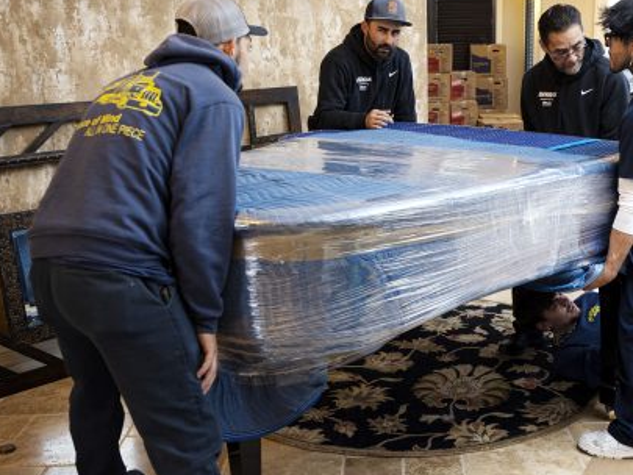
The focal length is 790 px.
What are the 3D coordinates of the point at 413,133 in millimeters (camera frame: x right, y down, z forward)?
(338, -361, 2725)

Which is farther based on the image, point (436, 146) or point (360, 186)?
point (436, 146)

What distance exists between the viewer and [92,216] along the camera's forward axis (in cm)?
144

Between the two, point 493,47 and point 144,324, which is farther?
point 493,47

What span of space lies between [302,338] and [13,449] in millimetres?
1425

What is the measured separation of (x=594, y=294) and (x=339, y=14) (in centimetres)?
198

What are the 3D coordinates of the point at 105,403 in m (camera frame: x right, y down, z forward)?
(-0.50, 0.40, 1.95)

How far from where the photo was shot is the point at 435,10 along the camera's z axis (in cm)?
1063

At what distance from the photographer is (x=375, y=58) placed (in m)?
3.17

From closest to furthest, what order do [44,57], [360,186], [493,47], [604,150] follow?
[360,186] < [604,150] < [44,57] < [493,47]

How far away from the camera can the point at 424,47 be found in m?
4.33

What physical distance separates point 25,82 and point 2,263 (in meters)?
0.66

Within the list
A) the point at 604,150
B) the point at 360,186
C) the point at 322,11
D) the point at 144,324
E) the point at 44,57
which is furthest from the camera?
the point at 322,11

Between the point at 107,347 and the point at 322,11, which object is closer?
the point at 107,347

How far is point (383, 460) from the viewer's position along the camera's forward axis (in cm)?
236

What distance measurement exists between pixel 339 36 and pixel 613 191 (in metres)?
2.14

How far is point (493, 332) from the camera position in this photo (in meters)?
3.33

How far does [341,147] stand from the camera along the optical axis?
241 centimetres

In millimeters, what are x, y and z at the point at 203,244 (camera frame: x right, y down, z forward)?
(-198, 13, 1450)

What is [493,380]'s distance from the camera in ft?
9.32

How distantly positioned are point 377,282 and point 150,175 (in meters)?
0.51

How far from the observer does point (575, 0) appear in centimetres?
865

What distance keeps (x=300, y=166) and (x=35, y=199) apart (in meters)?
1.45
